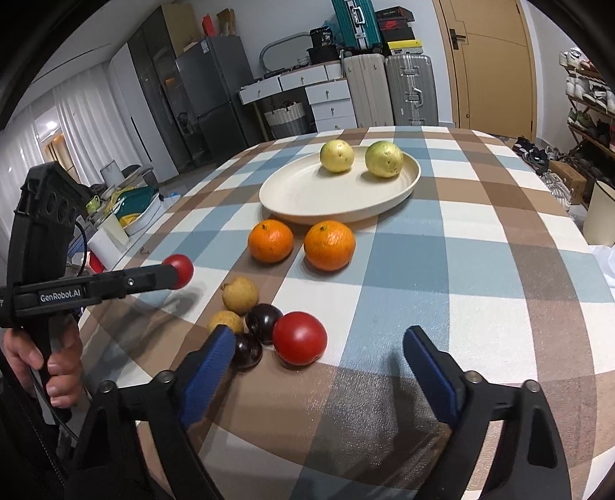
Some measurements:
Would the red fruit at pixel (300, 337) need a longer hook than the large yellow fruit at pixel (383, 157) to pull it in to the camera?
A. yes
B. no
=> B
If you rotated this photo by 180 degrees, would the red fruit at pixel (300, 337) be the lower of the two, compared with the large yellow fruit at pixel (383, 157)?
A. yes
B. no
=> B
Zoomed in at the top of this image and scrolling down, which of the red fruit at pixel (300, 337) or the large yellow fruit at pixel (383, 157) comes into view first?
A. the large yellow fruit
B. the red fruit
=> A
